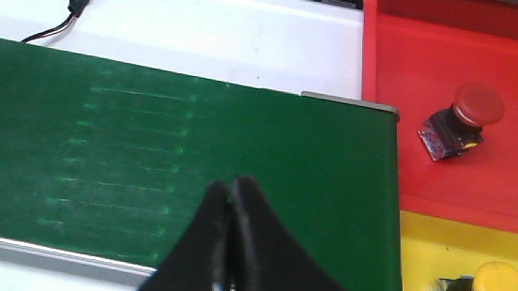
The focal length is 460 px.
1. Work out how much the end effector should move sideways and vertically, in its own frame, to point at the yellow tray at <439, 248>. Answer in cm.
right 16.8cm, then down 18.2cm
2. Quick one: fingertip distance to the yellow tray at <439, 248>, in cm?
32.6cm
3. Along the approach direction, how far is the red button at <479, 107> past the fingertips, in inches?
9.5in
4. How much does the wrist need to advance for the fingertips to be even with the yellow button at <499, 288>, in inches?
5.2in
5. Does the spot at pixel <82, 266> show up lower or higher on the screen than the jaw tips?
lower
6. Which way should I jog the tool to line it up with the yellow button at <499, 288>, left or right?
right
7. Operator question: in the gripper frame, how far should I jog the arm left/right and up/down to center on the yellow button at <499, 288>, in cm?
right 16.7cm, then down 14.9cm
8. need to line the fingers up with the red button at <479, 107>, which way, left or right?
right
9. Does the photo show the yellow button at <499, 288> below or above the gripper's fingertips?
below
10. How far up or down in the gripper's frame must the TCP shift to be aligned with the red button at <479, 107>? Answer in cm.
down 7.0cm
